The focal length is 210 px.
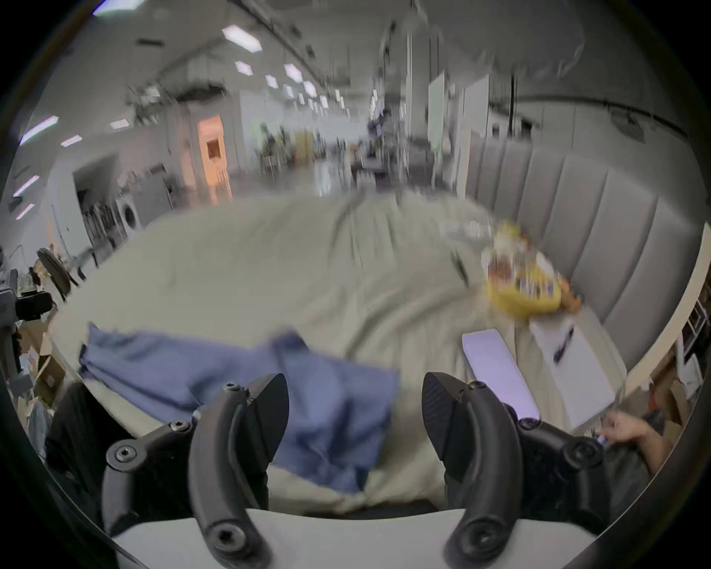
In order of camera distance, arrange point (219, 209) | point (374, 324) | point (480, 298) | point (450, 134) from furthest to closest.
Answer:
point (450, 134), point (219, 209), point (480, 298), point (374, 324)

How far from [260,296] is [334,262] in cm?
17.9

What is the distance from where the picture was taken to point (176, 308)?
34.8 centimetres

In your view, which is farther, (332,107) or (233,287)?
(332,107)

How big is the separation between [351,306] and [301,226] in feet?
1.295

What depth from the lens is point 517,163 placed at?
1.758ft

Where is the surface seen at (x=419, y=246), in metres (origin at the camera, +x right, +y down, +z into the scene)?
(0.166, -0.100, 0.530)

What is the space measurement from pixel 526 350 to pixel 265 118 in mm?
7854

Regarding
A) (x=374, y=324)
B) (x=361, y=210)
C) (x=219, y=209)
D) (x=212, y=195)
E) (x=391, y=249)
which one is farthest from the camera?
(x=212, y=195)

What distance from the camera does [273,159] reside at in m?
5.036

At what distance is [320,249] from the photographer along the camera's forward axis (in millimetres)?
523

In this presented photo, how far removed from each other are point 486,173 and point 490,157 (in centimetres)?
7.9

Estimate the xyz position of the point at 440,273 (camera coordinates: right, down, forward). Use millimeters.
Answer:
(186, -25, 438)

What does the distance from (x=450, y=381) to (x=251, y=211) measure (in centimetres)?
95.8

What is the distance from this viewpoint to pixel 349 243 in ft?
1.783

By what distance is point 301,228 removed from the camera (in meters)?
0.634

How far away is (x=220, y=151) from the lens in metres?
5.095

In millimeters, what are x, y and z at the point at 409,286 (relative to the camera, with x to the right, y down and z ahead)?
(106, 3, 405)

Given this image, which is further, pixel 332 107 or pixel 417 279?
pixel 332 107

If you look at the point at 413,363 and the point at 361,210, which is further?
the point at 361,210

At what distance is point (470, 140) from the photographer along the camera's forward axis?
2.668 ft

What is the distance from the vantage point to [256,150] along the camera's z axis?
5.304 m

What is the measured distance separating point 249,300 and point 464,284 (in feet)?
1.442
